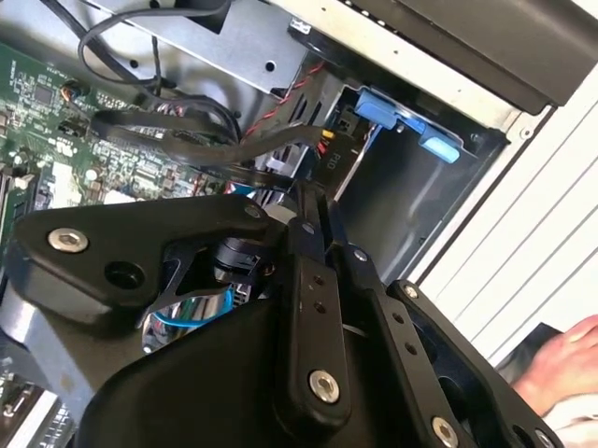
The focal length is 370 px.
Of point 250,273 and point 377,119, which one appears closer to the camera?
point 250,273

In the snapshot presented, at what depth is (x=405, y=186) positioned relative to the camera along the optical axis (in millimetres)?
215

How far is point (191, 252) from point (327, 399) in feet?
0.165

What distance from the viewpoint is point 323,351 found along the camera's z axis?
0.073 m

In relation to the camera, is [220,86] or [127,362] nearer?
[127,362]

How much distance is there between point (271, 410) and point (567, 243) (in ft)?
1.345

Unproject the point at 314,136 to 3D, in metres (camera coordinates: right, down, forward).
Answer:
(0.007, -0.035, 0.150)

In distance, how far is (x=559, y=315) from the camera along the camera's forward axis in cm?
55.4

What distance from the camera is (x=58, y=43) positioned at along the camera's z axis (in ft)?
0.863

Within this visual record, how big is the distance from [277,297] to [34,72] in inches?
11.00

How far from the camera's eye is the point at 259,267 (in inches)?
4.42

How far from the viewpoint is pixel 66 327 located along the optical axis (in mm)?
66

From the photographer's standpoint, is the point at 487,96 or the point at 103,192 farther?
the point at 103,192

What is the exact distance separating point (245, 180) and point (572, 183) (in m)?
0.327

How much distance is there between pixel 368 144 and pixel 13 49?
26.2 centimetres

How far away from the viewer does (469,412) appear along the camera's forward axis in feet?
0.295

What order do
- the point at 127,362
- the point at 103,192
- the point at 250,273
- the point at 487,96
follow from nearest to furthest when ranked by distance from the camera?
1. the point at 127,362
2. the point at 250,273
3. the point at 487,96
4. the point at 103,192

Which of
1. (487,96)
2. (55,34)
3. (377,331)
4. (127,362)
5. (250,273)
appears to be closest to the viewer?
(127,362)

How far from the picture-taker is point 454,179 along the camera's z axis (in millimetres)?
171

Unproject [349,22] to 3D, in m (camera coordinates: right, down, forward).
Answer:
(0.017, -0.066, 0.121)

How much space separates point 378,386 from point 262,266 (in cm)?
4.9

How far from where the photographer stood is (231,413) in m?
0.062

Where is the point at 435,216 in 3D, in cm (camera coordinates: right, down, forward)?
(6.6, -0.3, 17.5)
